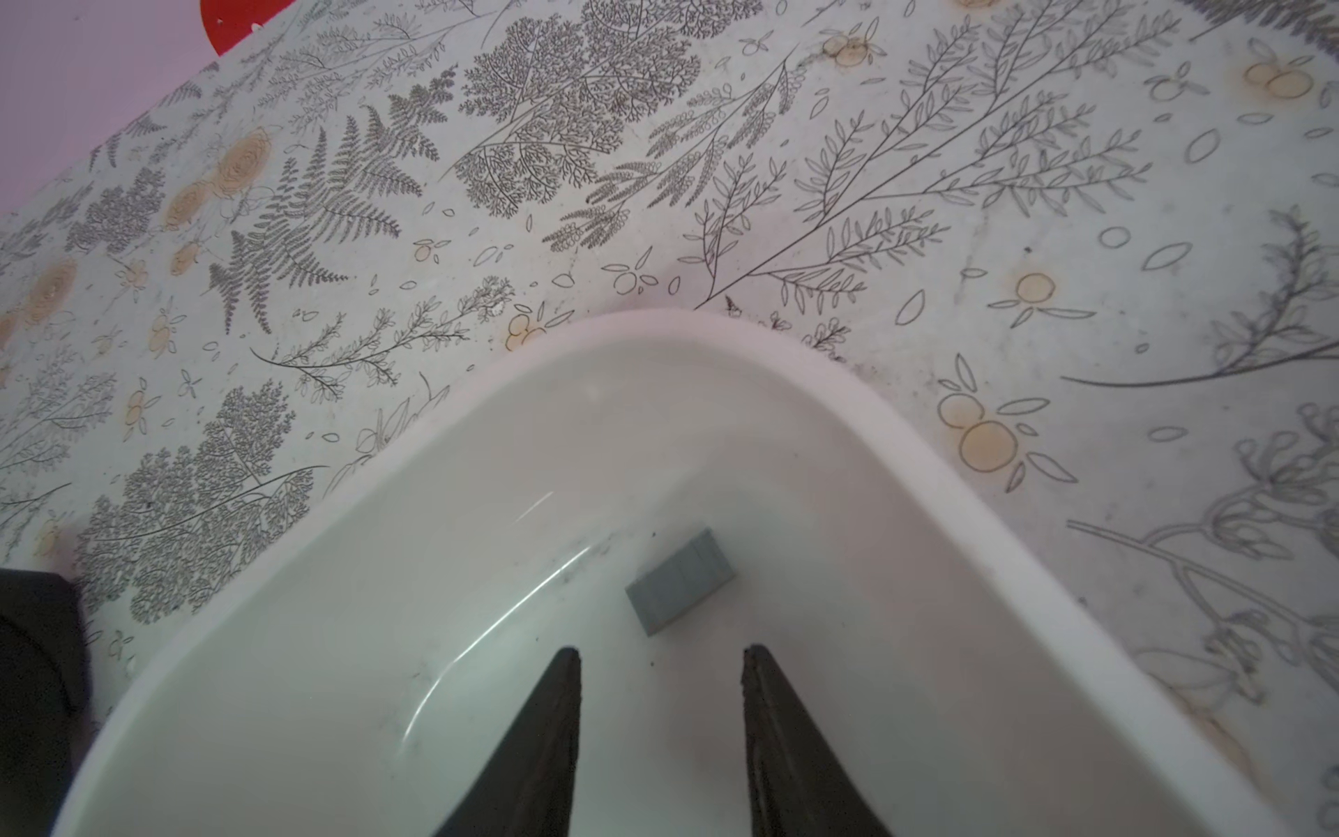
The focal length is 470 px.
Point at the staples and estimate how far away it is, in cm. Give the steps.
Position in the image: (681, 590)
Opposite edges: (636, 614), (723, 551)
Size in the image = √((723 - 636)² + (614 - 551)²) = 107 px
True size ≈ 2.8 cm
Distance = focal length · true size / size in the image = 470 · 2.8 / 107 = 12.3 cm
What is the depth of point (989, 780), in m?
0.093
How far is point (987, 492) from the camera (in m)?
0.112
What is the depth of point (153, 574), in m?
0.185
